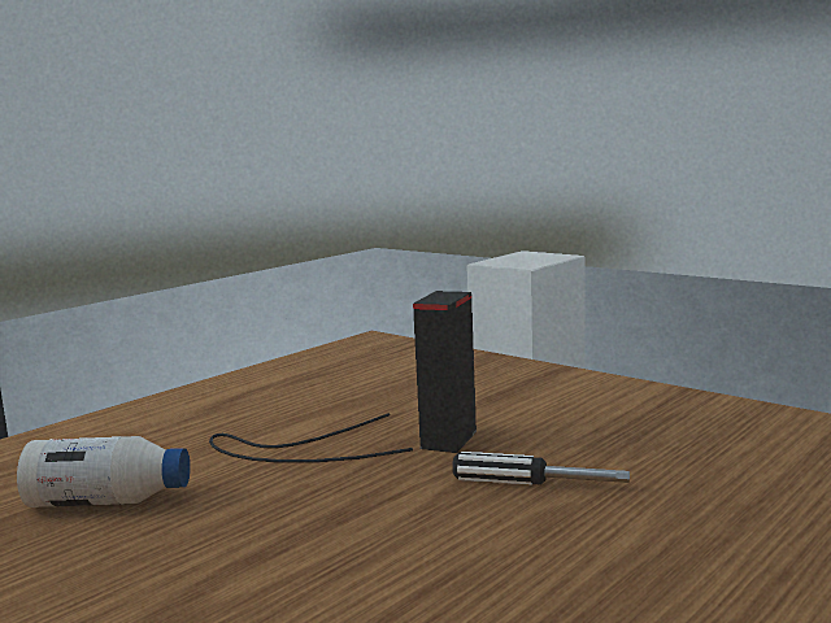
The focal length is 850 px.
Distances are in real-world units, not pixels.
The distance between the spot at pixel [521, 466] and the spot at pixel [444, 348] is 4.7 in.
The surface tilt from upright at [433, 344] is 0°.
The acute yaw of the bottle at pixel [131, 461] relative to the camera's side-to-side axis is 1°.
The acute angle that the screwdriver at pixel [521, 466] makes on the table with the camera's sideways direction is 16°.
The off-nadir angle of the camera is 77°.
